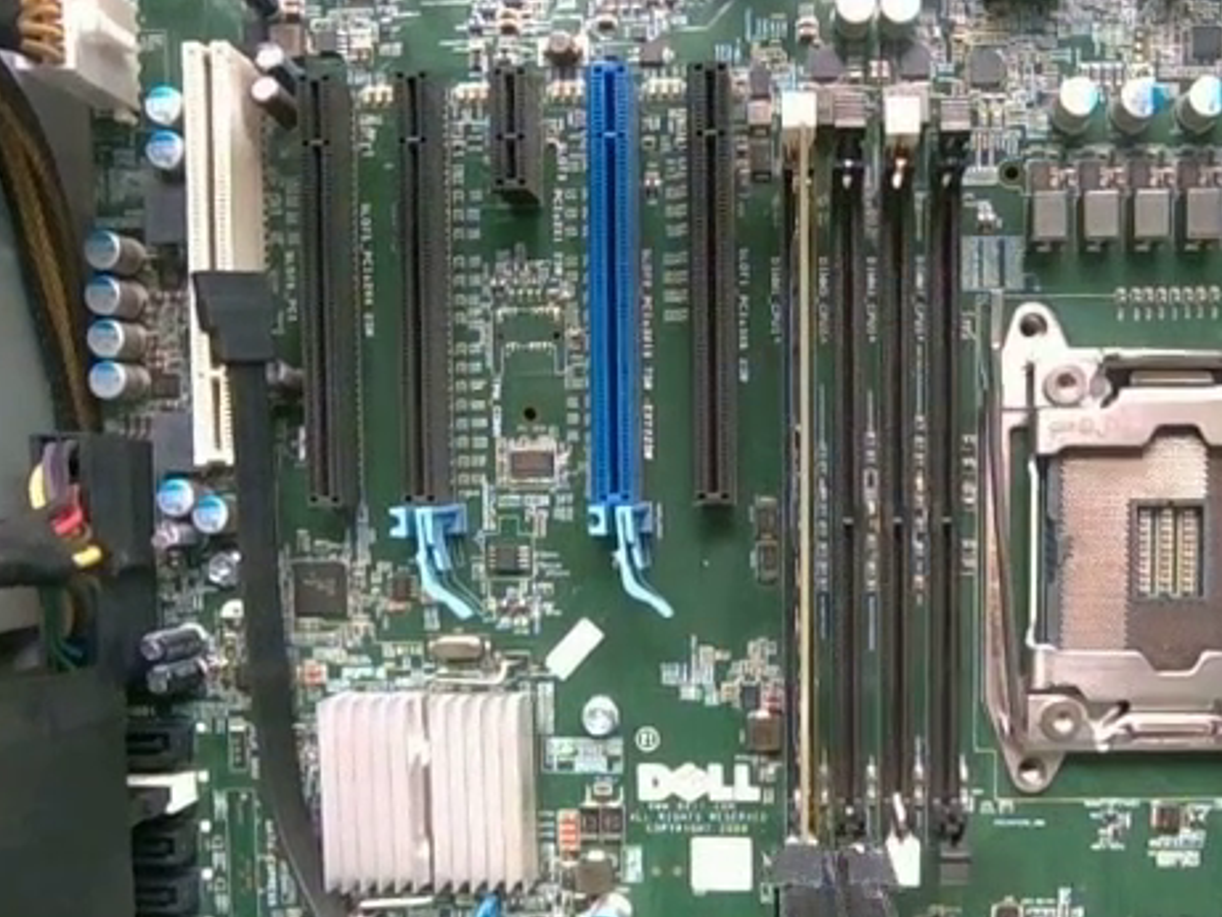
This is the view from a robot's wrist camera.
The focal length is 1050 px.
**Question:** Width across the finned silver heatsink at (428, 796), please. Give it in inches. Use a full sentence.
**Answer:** The physical width of the finned silver heatsink at (428, 796) comes out to 1.8 in.

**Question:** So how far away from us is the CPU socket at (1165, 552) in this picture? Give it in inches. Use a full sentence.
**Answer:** The distance from the camera to the CPU socket at (1165, 552) is 8.7 in.

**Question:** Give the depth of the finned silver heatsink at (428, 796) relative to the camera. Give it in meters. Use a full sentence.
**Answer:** The finned silver heatsink at (428, 796) sits 0.225 m from the camera.

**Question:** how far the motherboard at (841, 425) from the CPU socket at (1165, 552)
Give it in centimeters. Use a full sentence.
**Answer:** The distance of the motherboard at (841, 425) from the CPU socket at (1165, 552) is about 7.4 cm.

